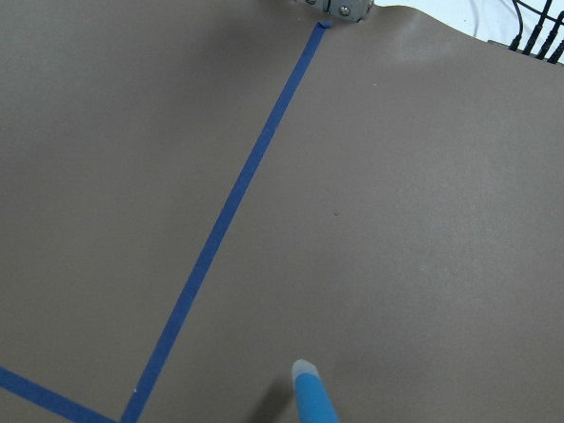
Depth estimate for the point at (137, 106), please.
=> About 36.0 centimetres
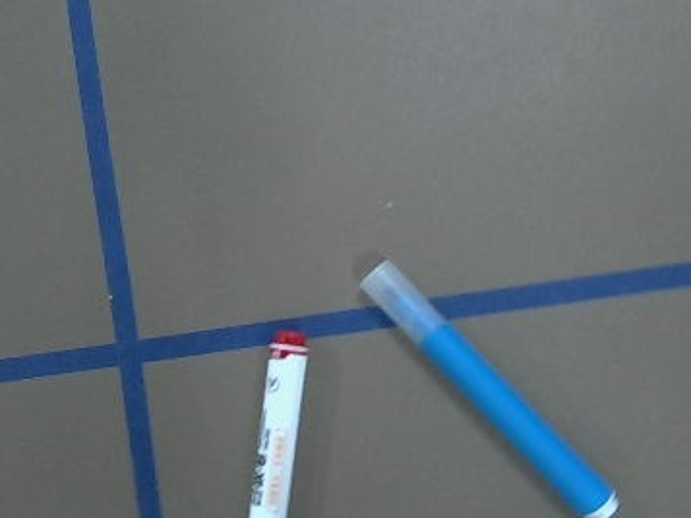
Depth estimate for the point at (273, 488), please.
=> About 34.5 centimetres
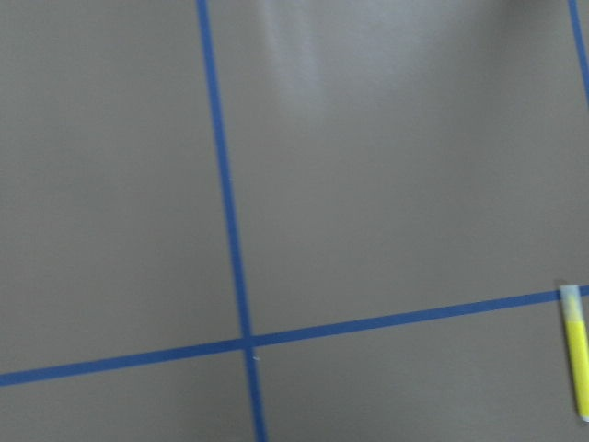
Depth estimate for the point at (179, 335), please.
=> About 39.9 centimetres
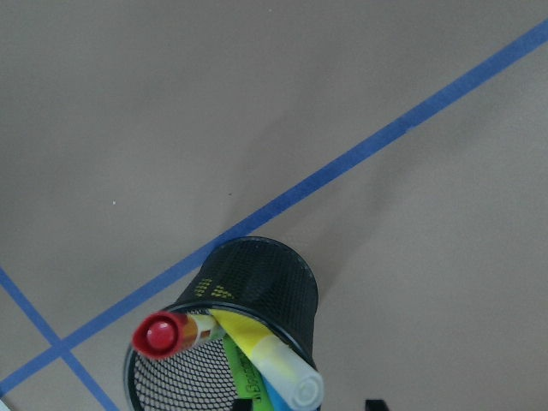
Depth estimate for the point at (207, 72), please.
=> About 23.7 centimetres
